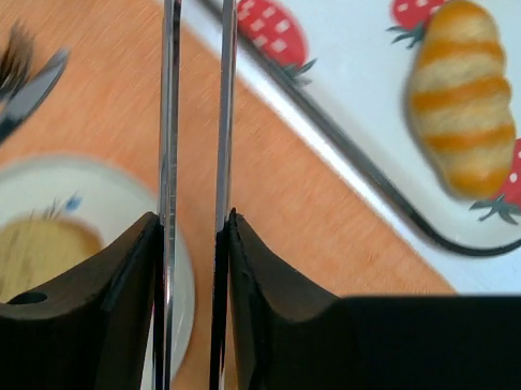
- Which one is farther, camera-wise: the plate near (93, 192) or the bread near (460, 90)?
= plate
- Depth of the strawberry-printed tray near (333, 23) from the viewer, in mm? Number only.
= 304
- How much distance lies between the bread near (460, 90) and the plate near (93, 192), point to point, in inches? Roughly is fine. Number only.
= 10
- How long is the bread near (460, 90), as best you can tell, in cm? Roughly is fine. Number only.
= 13
